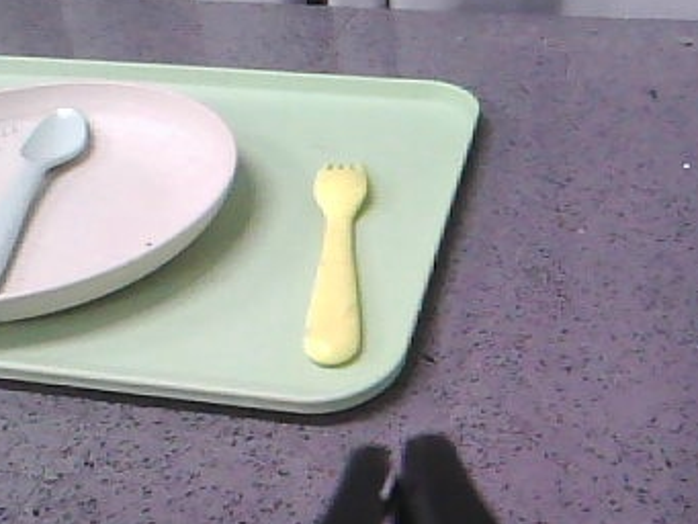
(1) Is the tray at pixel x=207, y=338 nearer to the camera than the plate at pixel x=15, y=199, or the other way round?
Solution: The tray is closer to the camera.
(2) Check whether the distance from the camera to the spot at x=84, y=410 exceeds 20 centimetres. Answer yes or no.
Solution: yes
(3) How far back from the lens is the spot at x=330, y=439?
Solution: Depth: 36.8 centimetres.
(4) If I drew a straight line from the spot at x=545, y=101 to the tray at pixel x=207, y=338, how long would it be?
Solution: Best guess: 26.1 centimetres.
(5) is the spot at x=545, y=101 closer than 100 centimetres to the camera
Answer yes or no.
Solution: yes
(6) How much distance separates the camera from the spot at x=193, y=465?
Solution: The depth is 36.3 centimetres.
